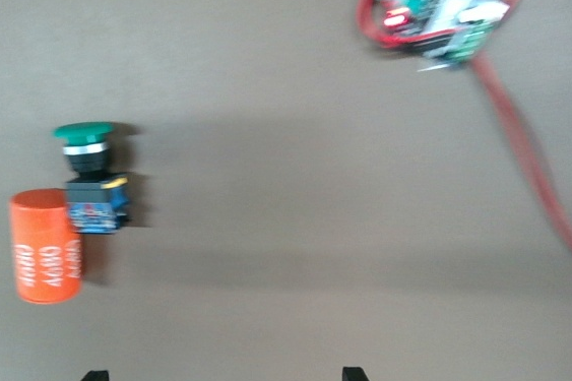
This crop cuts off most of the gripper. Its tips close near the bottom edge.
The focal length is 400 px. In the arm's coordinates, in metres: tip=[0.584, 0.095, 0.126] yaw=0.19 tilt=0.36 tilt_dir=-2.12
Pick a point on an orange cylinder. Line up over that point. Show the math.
Orange cylinder: pixel (45, 245)
Spot straight below the gripper: (284, 251)
Error right in the picture ≈ -0.172 m
Error up in the picture ≈ 0.008 m
Picture right, in the arm's axes = (cos(yaw), sin(yaw)) = (cos(0.19), sin(0.19)) = (0.982, 0.189)
Picture up, in the arm's axes = (-sin(yaw), cos(yaw)) = (-0.189, 0.982)
Move = error right × picture right + error up × picture up = -0.172 × (0.982, 0.189) + 0.008 × (-0.189, 0.982) = (-0.170, -0.025) m
Target = tip + move = (0.584, 0.095) + (-0.170, -0.025) = (0.414, 0.070) m
Distance to move = √((-0.170)² + (-0.025)²) = 0.172 m
Lined up already (within 0.02 m)? 0.172 ≥ 0.02, so no
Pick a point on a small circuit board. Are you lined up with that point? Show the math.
Small circuit board: pixel (428, 20)
Spot straight below the gripper: (284, 251)
Error right in the picture ≈ 0.080 m
Error up in the picture ≈ 0.147 m
Picture right, in the arm's axes = (cos(yaw), sin(yaw)) = (cos(0.19), sin(0.19)) = (0.982, 0.189)
Picture up, in the arm's axes = (-sin(yaw), cos(yaw)) = (-0.189, 0.982)
Move = error right × picture right + error up × picture up = 0.080 × (0.982, 0.189) + 0.147 × (-0.189, 0.982) = (0.051, 0.159) m
Target = tip + move = (0.584, 0.095) + (0.051, 0.159) = (0.635, 0.254) m
Distance to move = √(0.051² + 0.159²) = 0.167 m
Lined up (within 0.02 m)? 0.167 ≥ 0.02, so no
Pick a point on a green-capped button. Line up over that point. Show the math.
Green-capped button: pixel (91, 177)
Spot straight below the gripper: (284, 251)
Error right in the picture ≈ -0.135 m
Error up in the picture ≈ 0.055 m
Picture right, in the arm's axes = (cos(yaw), sin(yaw)) = (cos(0.19), sin(0.19)) = (0.982, 0.189)
Picture up, in the arm's axes = (-sin(yaw), cos(yaw)) = (-0.189, 0.982)
Move = error right × picture right + error up × picture up = -0.135 × (0.982, 0.189) + 0.055 × (-0.189, 0.982) = (-0.143, 0.028) m
Target = tip + move = (0.584, 0.095) + (-0.143, 0.028) = (0.441, 0.123) m
Distance to move = √((-0.143)² + 0.028²) = 0.146 m
Lined up already (within 0.02 m)? 0.146 ≥ 0.02, so no
